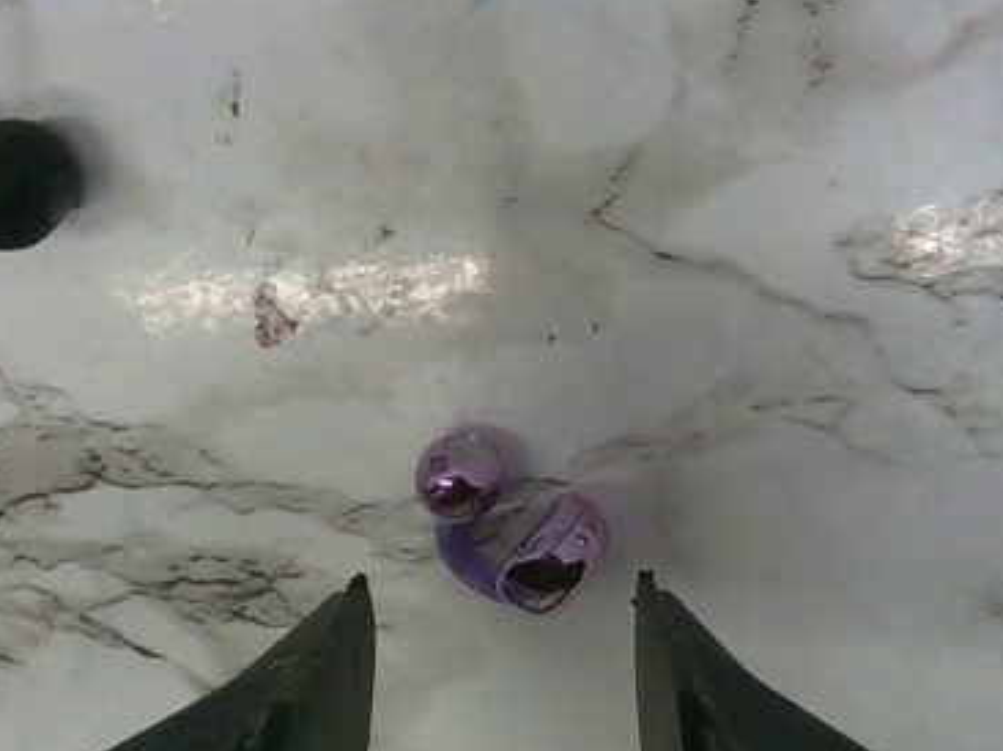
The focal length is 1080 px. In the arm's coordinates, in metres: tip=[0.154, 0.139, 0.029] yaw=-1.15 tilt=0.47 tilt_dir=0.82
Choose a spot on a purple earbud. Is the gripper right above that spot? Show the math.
Purple earbud: at (554, 555)
Going straight down, the gripper lands at: (515, 590)
Gap right in the image: about 0.005 m
Gap up in the image: about 0.004 m
Image right, in the arm's axes = (cos(yaw), sin(yaw)) = (cos(-1.15), sin(-1.15)) = (0.408, -0.913)
Image up, in the arm's axes = (-sin(yaw), cos(yaw)) = (0.913, 0.408)
Move = gap right * image right + gap up * image up = 0.005 * (0.408, -0.913) + 0.004 * (0.913, 0.408) = (0.006, -0.003) m
Target = tip + move = (0.154, 0.139) + (0.006, -0.003) = (0.160, 0.136) m
Length of the move = sqrt(0.006^2 + (-0.003)^2) = 0.007 m
Lined up (within 0.02 m)? 0.007 < 0.02, so yes
